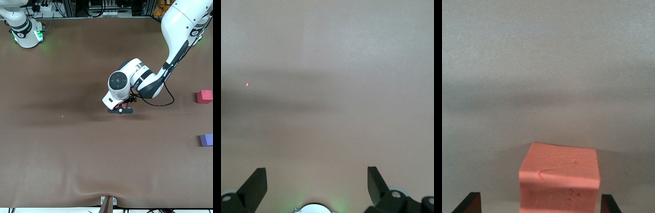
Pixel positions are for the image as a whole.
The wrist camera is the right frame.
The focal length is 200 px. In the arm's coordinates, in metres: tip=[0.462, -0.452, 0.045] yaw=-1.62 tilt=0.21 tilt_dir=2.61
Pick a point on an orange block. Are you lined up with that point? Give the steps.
Orange block: pixel (559, 192)
Going straight down, the gripper lands at: (541, 205)
Error right in the image ~ 0.015 m
Error up in the image ~ 0.018 m
Image right, in the arm's axes = (cos(yaw), sin(yaw)) = (cos(-1.62), sin(-1.62)) = (-0.049, -0.999)
Image up, in the arm's axes = (-sin(yaw), cos(yaw)) = (0.999, -0.049)
Move = error right * image right + error up * image up = 0.015 * (-0.049, -0.999) + 0.018 * (0.999, -0.049) = (0.017, -0.016) m
Target = tip + move = (0.462, -0.452) + (0.017, -0.016) = (0.479, -0.468) m
Length of the move = sqrt(0.017**2 + (-0.016)**2) = 0.023 m
Lined up (within 0.02 m)? 0.023 >= 0.02, so no
